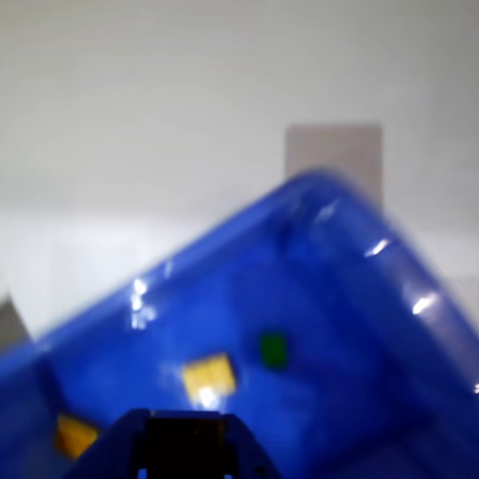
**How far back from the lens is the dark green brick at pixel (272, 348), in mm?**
180 mm, roughly.

